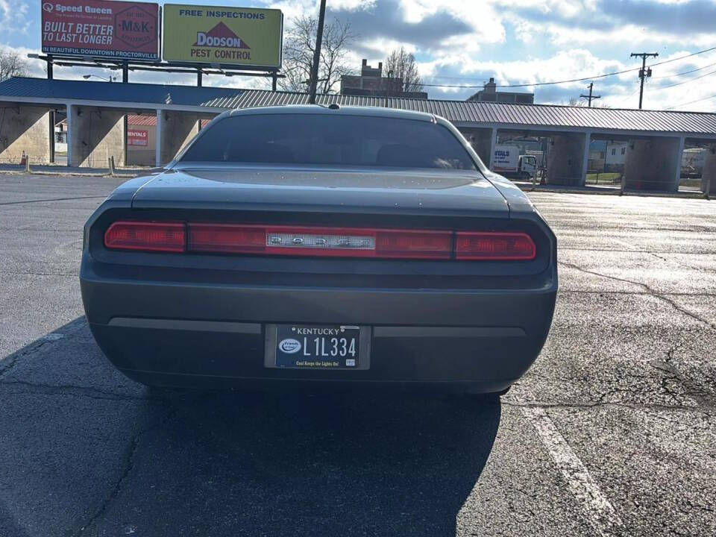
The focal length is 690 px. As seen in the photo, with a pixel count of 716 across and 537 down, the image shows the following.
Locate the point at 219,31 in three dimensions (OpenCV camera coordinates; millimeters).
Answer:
(-8280, -14160, 41117)

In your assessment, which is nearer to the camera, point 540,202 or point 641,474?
point 641,474

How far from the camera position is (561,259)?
9432 mm

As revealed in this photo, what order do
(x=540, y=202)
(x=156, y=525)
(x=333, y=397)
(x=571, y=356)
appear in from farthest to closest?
(x=540, y=202) > (x=571, y=356) > (x=333, y=397) > (x=156, y=525)

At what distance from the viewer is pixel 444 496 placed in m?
2.75

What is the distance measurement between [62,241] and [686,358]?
7624 millimetres

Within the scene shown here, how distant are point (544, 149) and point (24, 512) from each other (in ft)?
219

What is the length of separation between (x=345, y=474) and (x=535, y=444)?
3.13 feet

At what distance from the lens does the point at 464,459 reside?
10.2 ft

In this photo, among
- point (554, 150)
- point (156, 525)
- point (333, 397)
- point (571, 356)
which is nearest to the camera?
point (156, 525)

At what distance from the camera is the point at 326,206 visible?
275 cm

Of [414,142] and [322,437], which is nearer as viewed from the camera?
[322,437]

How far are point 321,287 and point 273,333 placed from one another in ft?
0.89

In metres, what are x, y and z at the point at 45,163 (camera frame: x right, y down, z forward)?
(-19.66, -6.60, 42.84)

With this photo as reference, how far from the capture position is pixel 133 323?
2714 millimetres

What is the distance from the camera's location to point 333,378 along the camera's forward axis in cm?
278

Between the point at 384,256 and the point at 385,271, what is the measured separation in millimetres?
74

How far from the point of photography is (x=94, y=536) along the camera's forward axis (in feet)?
7.69

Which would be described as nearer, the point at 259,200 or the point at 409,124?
the point at 259,200

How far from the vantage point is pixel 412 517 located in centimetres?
258

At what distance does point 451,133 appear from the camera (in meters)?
4.35

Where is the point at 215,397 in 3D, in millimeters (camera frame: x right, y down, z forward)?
(-779, 705, 3747)

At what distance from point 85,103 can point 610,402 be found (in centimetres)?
3731
